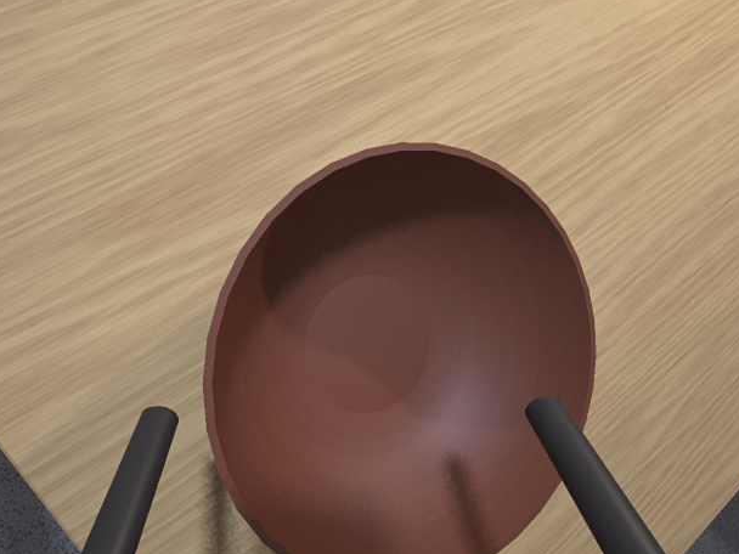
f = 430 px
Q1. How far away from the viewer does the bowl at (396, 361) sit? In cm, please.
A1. The range from the camera to the bowl at (396, 361) is 22.8 cm.

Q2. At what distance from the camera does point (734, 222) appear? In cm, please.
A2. Measured from the camera, point (734, 222) is 35.7 cm away.

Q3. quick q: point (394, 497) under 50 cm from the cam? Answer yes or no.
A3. yes

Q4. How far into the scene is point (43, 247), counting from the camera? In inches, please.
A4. Point (43, 247) sits 6.3 in from the camera.

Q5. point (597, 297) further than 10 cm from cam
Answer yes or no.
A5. yes

